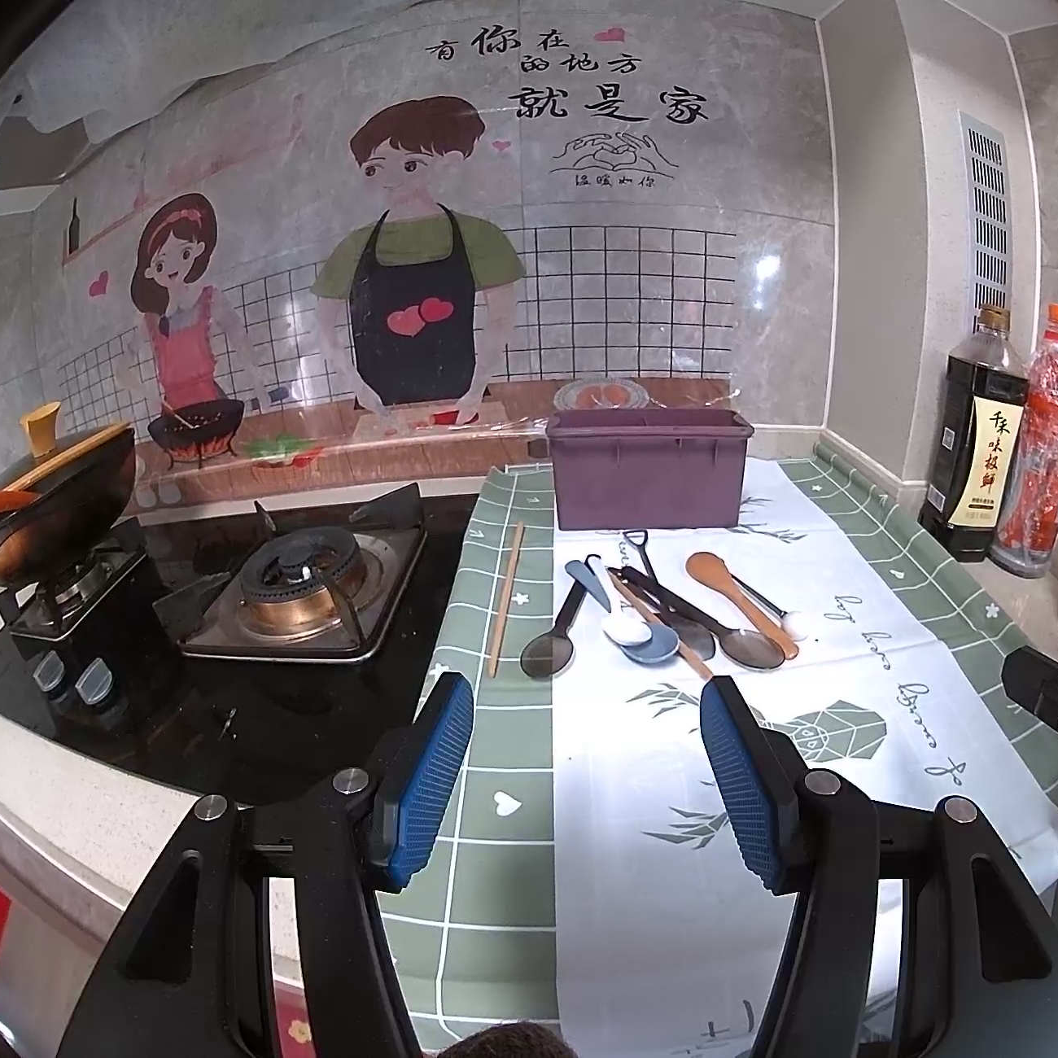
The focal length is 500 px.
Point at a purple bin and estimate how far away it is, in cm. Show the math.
Location: (648, 473)
Edge pixels: (554, 469), (743, 467)
Size in pixels = √((743 - 554)² + (469 - 467)²) = 189 px
Actual size ≈ 18.2 cm
Depth = focal length · actual size / size in pixels = 500 · 18.2 / 189 = 48.1 cm
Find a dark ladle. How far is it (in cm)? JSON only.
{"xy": [749, 648], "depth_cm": 33.6}
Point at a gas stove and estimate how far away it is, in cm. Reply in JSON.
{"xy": [298, 587], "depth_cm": 35.2}
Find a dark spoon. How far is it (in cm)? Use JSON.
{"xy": [552, 648], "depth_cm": 34.5}
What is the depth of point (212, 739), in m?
0.251
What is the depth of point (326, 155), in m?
0.420
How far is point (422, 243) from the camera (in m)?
0.499
